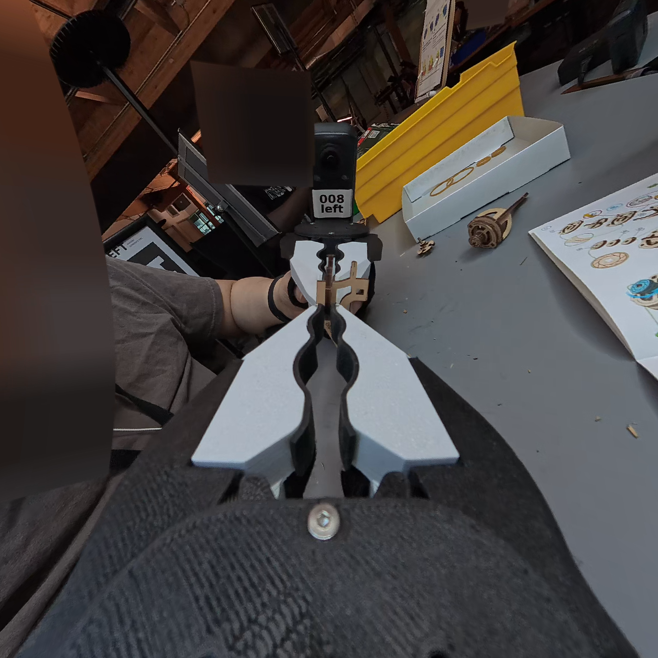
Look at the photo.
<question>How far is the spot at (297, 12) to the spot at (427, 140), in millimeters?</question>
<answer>5191</answer>
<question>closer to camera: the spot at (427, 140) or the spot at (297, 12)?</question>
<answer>spot at (427, 140)</answer>
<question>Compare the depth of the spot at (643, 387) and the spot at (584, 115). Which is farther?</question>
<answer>spot at (584, 115)</answer>
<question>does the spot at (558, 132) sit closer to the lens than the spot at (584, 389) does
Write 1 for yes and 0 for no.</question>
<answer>0</answer>
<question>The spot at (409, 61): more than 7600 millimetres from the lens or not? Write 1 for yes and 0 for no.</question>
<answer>0</answer>
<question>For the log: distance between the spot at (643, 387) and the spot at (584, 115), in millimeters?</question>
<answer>390</answer>
